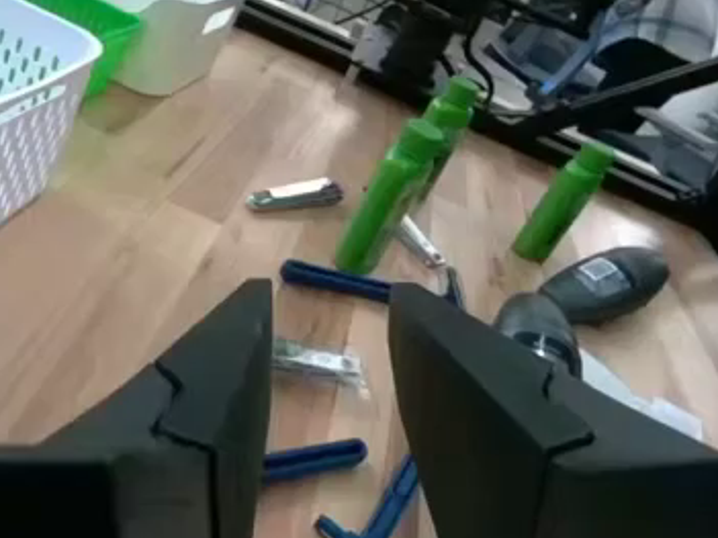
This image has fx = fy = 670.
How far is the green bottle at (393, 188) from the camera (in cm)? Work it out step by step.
Actual span ≈ 9.9 cm
Edge pixels: (348, 270), (429, 124)
Span in the image = √((429 - 348)² + (270 - 124)²) = 167 px
Distance from the camera = focal length × actual span / span in the image = 670 × 9.9 / 167 = 39.7 cm
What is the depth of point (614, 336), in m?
0.449
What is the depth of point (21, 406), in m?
0.247
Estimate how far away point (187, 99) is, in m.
0.515
